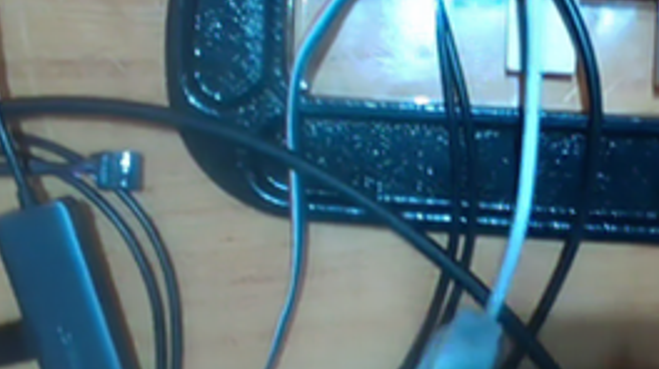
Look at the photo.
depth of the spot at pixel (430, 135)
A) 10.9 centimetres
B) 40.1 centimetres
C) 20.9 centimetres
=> B) 40.1 centimetres
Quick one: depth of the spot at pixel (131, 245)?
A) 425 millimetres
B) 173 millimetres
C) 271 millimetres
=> A) 425 millimetres
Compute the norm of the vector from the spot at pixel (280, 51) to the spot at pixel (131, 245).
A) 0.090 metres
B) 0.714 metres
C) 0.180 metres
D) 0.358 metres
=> A) 0.090 metres
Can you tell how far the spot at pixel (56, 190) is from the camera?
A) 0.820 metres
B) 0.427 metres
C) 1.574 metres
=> B) 0.427 metres
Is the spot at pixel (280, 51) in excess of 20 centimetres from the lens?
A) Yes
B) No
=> A) Yes
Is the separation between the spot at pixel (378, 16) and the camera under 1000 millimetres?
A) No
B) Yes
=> B) Yes
